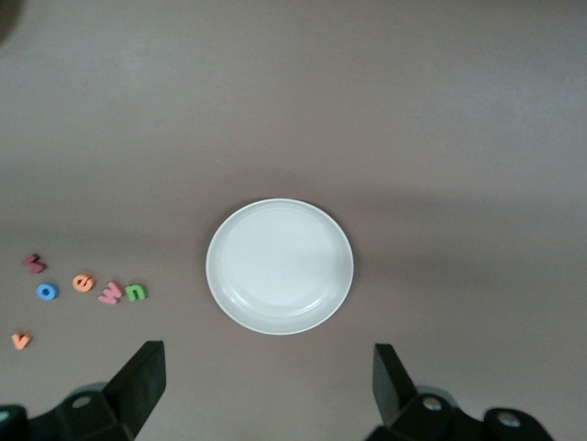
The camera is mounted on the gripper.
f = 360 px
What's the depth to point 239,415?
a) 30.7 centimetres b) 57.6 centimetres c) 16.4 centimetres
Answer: b
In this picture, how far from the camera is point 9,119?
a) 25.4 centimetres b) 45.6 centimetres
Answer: b
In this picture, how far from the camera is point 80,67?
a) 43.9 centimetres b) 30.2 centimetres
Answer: a
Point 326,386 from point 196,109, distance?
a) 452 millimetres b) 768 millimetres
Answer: a
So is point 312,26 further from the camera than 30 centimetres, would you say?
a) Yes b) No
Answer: a
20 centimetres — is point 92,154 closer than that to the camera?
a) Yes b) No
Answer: b
